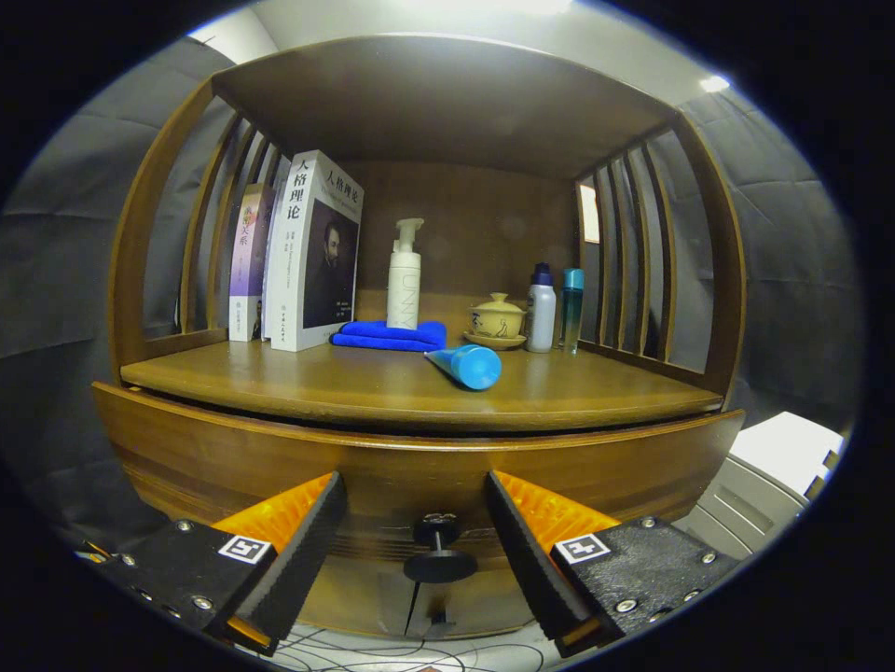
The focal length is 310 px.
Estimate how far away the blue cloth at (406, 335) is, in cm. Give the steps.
True size ≈ 13.5 cm
Opposite edges: (333, 334), (446, 336)
Size in pixels = √((446 − 333)² + (336 − 334)²) = 113 px
Depth = focal length × true size ÷ size in pixels = 310 × 13.5 ÷ 113 = 37.0 cm
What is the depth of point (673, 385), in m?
0.22
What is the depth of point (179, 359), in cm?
22.2
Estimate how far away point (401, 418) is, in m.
0.16
